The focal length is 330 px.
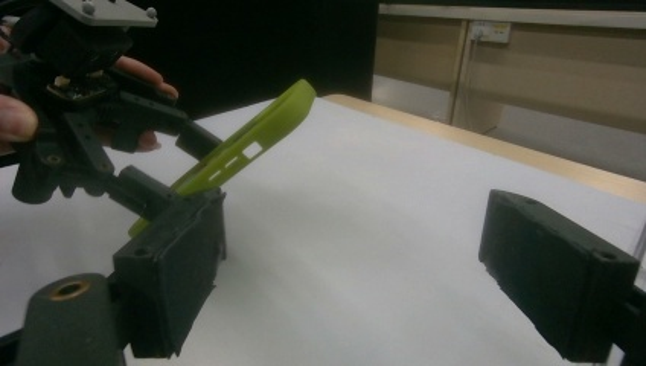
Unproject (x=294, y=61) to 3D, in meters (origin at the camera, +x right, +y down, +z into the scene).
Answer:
(-0.125, -0.540, 1.474)

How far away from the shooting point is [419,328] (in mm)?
211

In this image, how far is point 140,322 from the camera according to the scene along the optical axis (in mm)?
64

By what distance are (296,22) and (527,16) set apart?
0.944 meters

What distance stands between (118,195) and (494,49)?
1.666m

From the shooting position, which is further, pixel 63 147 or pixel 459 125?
pixel 459 125

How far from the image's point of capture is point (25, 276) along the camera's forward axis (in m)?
0.258

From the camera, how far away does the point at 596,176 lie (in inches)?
15.57

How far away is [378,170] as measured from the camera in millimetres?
392

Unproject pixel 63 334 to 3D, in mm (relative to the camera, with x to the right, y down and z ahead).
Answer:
(-38, 22, 49)

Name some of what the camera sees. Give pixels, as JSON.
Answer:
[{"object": "case", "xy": [252, 144]}]

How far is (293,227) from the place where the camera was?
303 mm

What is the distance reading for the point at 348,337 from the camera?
208 millimetres

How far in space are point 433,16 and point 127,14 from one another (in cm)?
168.8

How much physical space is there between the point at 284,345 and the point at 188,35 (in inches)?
42.33

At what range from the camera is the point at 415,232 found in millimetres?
293

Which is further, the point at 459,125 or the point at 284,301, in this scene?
the point at 459,125

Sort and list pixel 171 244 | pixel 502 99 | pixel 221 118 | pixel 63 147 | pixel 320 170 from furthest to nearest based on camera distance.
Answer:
pixel 502 99 → pixel 221 118 → pixel 320 170 → pixel 63 147 → pixel 171 244
